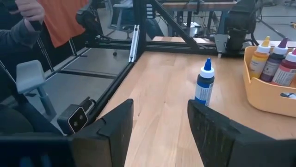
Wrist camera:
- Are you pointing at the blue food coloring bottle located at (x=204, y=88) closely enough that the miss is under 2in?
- Nope
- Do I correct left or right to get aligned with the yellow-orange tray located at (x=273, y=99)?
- It's right for the yellow-orange tray located at (x=273, y=99).
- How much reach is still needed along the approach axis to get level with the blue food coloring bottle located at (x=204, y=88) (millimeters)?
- Approx. 205mm.
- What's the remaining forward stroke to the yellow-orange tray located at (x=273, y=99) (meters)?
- Approx. 0.180m.
